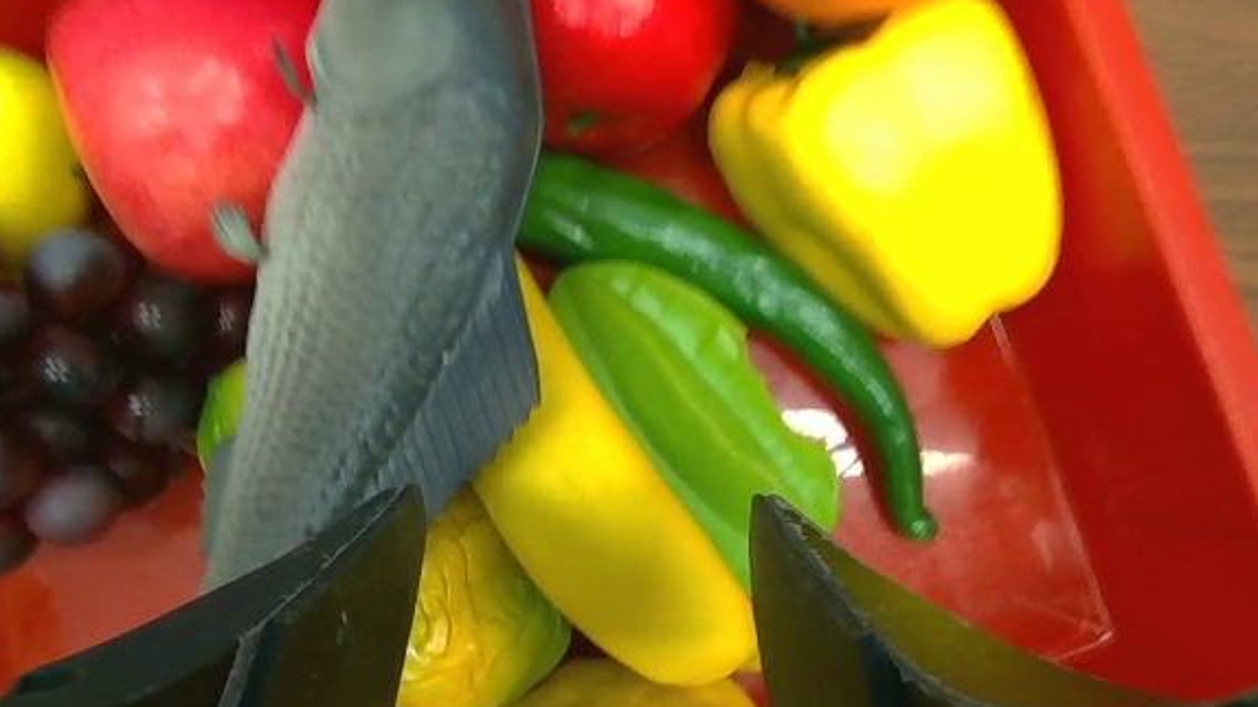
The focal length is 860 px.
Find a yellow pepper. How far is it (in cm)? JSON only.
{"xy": [892, 165], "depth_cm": 20.1}
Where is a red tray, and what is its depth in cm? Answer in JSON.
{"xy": [1122, 495], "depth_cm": 23.6}
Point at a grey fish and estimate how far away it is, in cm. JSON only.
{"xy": [389, 348], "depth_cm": 16.9}
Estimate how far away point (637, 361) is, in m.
0.208
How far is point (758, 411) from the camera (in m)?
0.211
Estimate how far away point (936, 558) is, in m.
0.258
